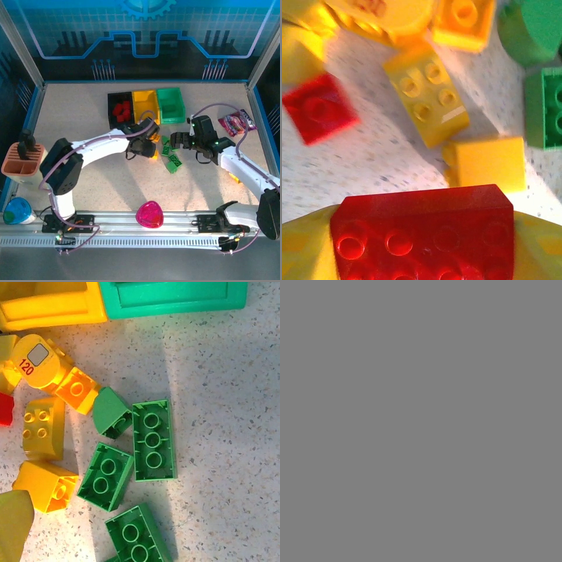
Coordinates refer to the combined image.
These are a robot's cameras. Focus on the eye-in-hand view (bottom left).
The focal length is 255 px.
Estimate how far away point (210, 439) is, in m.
0.215
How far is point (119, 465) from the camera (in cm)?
21.0
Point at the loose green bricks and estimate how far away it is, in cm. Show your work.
Position in the image: (154, 439)
Endpoints: (149, 401), (156, 480)
Apparent size = sqrt((156 - 149)^2 + (480 - 401)^2) = 79 px
Actual size: about 6.4 cm
Depth = focal length * actual size / apparent size = 255 * 6.4 / 79 = 20.7 cm
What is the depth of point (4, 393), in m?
0.270
